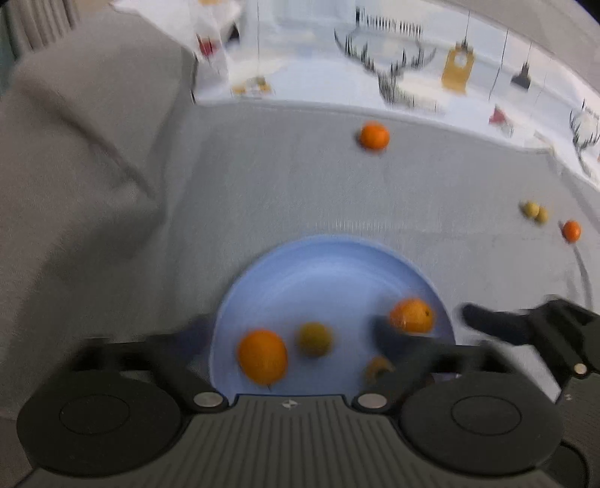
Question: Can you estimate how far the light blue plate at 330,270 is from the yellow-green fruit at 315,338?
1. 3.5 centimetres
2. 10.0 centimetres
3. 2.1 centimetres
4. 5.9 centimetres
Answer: 4. 5.9 centimetres

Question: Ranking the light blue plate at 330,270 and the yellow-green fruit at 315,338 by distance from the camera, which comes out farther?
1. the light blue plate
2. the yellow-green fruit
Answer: 1. the light blue plate

